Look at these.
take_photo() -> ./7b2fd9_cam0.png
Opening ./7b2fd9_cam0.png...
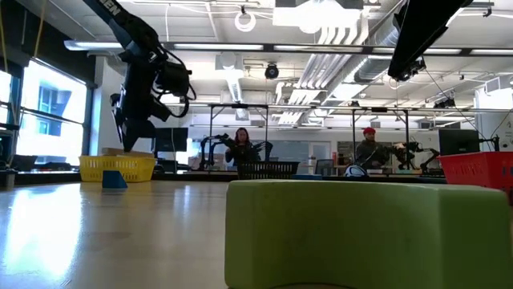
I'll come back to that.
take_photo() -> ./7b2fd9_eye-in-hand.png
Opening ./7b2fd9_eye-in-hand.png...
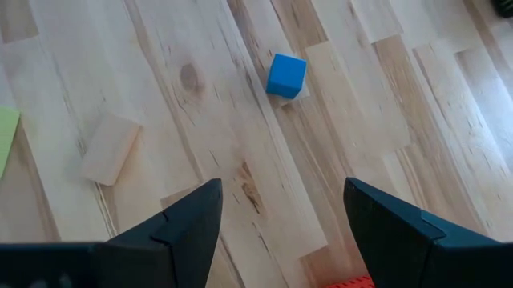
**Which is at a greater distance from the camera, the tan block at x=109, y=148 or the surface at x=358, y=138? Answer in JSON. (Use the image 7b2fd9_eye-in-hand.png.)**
{"result": "surface at x=358, y=138"}

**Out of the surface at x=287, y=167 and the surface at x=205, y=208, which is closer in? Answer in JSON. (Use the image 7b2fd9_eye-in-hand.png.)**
{"result": "surface at x=205, y=208"}

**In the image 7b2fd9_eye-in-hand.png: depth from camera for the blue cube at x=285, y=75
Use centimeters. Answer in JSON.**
{"result_cm": 24.0}

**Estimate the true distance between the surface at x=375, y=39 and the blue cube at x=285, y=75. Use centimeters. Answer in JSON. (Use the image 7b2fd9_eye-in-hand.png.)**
{"result_cm": 12.8}

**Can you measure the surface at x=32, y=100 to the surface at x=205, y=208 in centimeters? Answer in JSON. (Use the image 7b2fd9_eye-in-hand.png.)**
{"result_cm": 25.9}

